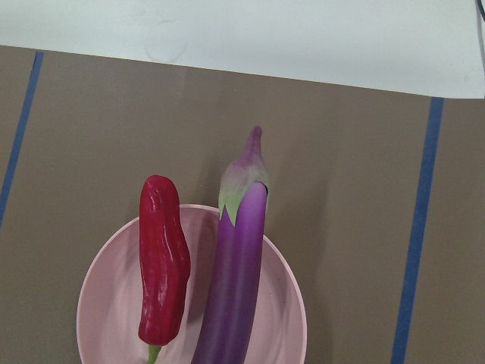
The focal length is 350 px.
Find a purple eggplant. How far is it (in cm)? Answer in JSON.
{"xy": [223, 343], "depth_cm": 26.9}
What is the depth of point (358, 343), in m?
0.293
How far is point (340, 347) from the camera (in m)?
0.295
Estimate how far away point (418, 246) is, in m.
0.293
